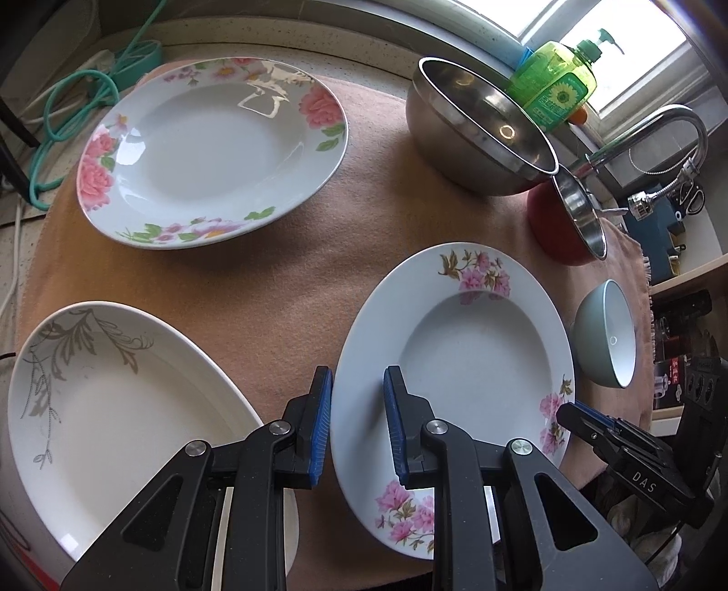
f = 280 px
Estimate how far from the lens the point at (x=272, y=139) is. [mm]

169

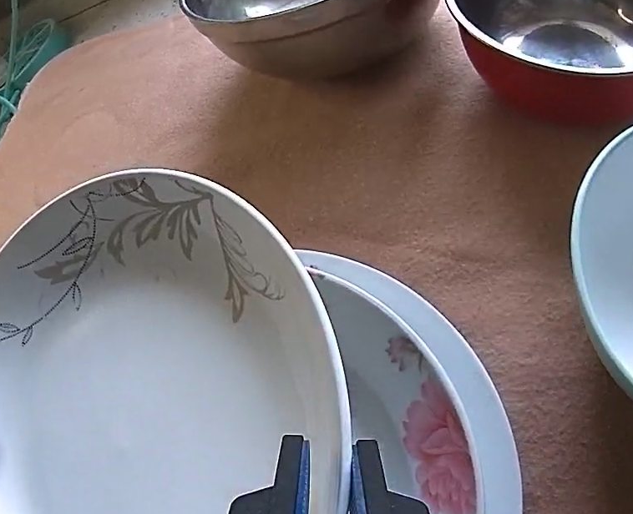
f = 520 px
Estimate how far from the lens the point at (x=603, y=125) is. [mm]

206

